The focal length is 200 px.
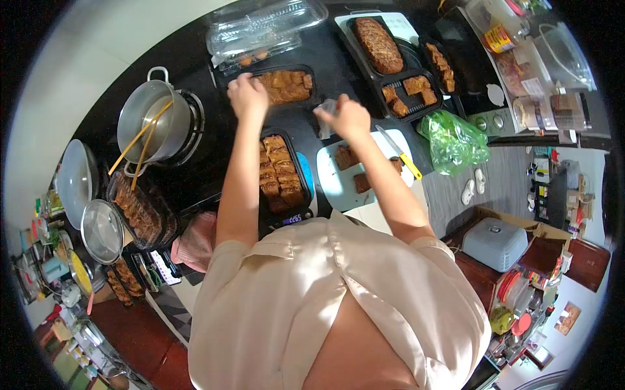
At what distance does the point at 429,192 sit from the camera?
1.429m

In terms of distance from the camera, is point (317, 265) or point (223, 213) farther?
point (223, 213)

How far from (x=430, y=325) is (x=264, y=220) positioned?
477 millimetres

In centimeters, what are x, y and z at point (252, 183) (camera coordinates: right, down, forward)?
(-11.1, -2.9, 36.3)

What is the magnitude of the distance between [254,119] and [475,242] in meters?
1.530

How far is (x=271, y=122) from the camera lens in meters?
0.487

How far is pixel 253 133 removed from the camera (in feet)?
1.167

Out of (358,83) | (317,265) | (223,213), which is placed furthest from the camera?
(358,83)

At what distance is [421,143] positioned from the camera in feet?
1.839

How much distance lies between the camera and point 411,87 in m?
0.437

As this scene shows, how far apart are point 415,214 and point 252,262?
0.973ft

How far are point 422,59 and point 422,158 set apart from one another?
33.2cm

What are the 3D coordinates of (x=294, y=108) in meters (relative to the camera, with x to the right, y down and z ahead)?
(-0.044, -0.240, 0.488)

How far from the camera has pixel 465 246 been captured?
1.141m

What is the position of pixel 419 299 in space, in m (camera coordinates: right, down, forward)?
(0.121, 0.112, 0.181)

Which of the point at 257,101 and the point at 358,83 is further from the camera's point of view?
the point at 358,83

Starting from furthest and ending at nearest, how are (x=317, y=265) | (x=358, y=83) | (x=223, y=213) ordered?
(x=358, y=83) > (x=223, y=213) > (x=317, y=265)

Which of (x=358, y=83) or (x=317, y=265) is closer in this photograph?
(x=317, y=265)

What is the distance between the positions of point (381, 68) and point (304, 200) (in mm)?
403

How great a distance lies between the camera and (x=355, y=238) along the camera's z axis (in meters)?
0.284

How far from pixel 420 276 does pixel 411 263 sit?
2.2 centimetres

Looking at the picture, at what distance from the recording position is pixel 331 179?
53.9 centimetres

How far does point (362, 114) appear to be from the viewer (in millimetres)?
391
